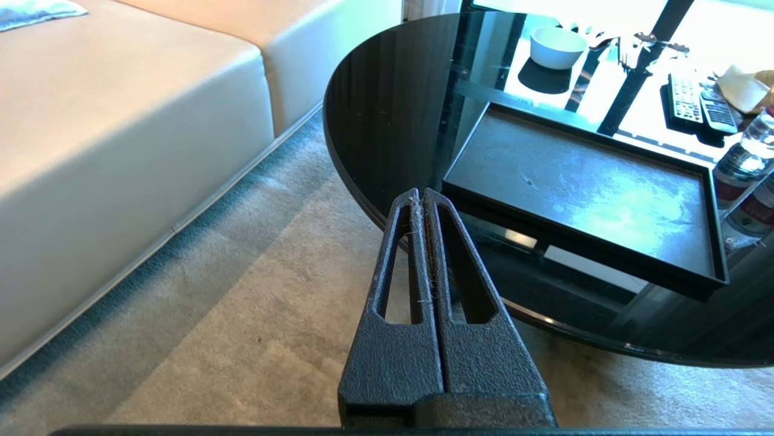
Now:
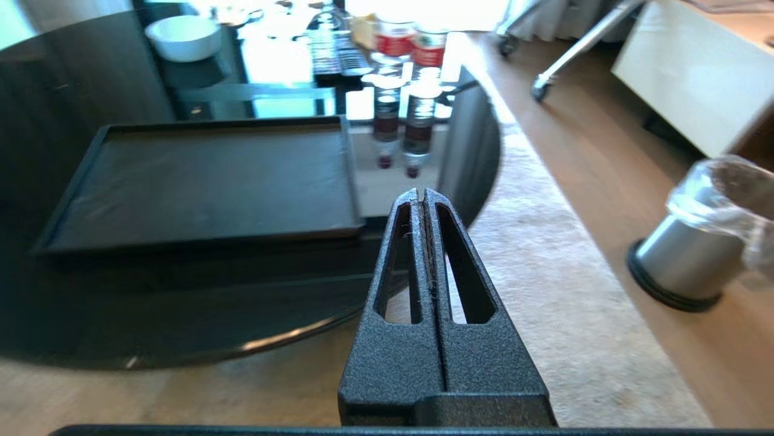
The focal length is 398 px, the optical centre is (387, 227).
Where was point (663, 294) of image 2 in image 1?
out of view
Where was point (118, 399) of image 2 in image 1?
[251, 366]
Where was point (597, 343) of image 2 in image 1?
out of view
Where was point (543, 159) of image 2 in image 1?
hidden
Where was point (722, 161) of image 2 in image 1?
out of view
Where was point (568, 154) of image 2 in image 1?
hidden
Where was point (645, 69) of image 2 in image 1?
out of view
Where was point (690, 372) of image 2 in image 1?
out of view
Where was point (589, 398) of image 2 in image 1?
out of view
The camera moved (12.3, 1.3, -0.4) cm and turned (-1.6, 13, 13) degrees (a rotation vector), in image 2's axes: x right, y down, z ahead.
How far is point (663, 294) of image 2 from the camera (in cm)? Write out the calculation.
Same point in image 1: out of view, so can't triangulate
Depth by eye ≈ 97.8 cm
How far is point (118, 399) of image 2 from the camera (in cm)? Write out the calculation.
Same point in image 1: (251, 366)
Lens distortion: small
With the camera's turn undone = (251, 366) rotated by (1.6, -13, -13) degrees = (182, 407)
Disparity in x = 182 − 118 = 64 px
Pixels from centre = 182 − 387 = -205 px
Depth = (focal length × move right − pixels from centre × move ahead) / disparity = (398 × 12.3 − (-205) × (-0.4)) / 64 = (4895.4 − 82) / 64 = 4813.4 / 64 = 75.2 cm
